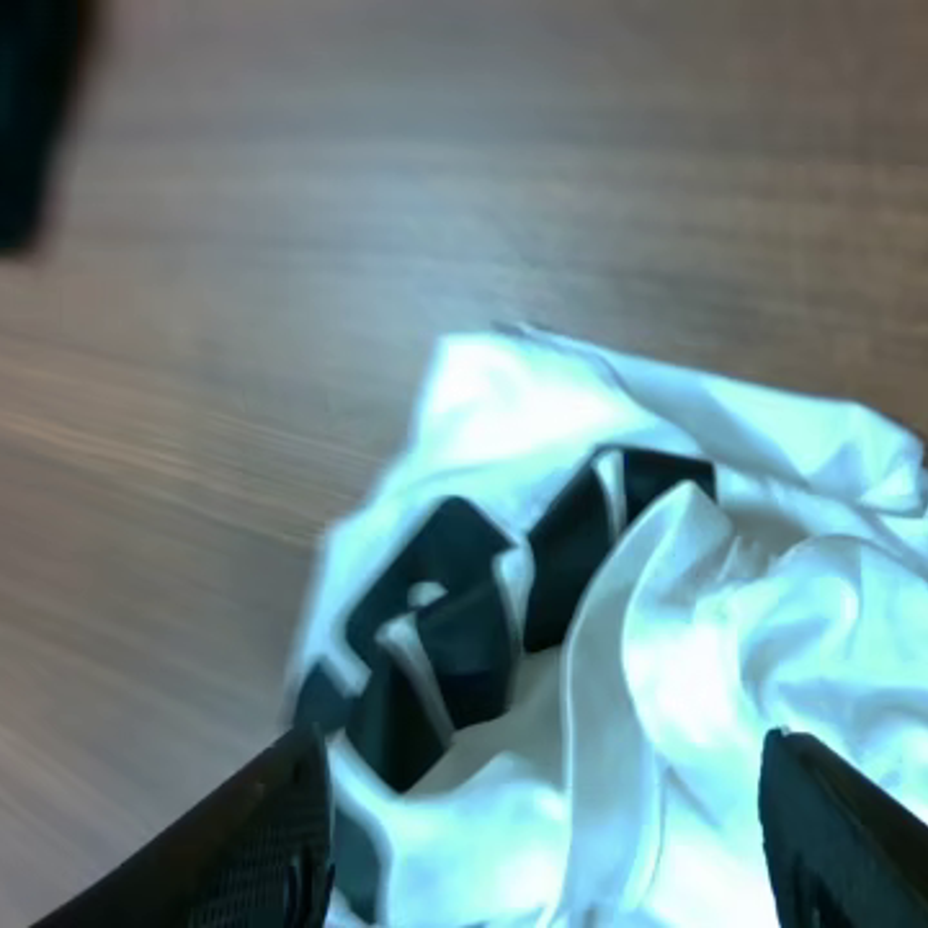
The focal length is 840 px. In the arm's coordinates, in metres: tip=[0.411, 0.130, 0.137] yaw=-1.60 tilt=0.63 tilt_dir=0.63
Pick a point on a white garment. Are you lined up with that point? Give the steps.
White garment: pixel (774, 617)
Spot straight below the gripper: (714, 665)
Gap right in the image: about 0.010 m
Gap up in the image: about 0.009 m
Image right, in the arm's axes = (cos(yaw), sin(yaw)) = (cos(-1.60), sin(-1.60)) = (-0.029, -1.000)
Image up, in the arm's axes = (-sin(yaw), cos(yaw)) = (1.000, -0.029)
Move = gap right * image right + gap up * image up = 0.010 * (-0.029, -1.000) + 0.009 * (1.000, -0.029) = (0.009, -0.010) m
New position = tip + move = (0.411, 0.130) + (0.009, -0.010) = (0.420, 0.120) m
Distance to move = sqrt(0.009^2 + (-0.010)^2) = 0.013 m
Lined up (within 0.02 m)? 0.013 < 0.02, so yes
